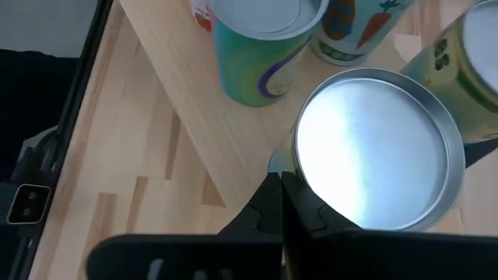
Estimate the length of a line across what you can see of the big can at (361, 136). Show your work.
Actual size ≈ 7.5 cm
Edges: (306, 100), (454, 199)
Size in the image = sqrt((454 - 306)^2 + (199 - 100)^2) = 178 px
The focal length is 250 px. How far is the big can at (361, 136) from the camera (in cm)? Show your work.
Distance = focal length * actual size / size in the image = 250 * 7.5 / 178 = 10.5 cm
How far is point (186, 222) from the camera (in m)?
0.32
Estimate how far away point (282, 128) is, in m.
0.20
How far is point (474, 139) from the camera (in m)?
0.13
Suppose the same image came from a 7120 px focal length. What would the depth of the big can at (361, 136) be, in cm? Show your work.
Distance = focal length * actual size / size in the image = 7120 * 7.5 / 178 = 300.0 cm
